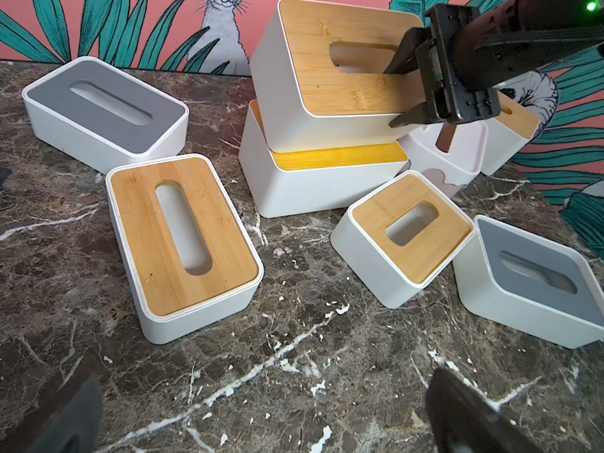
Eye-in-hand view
the small bamboo box at column 190, row 259 sideways correction = 2.8 inches to the left
fingertip approach distance the small bamboo box at column 190, row 259 = 8.5 inches
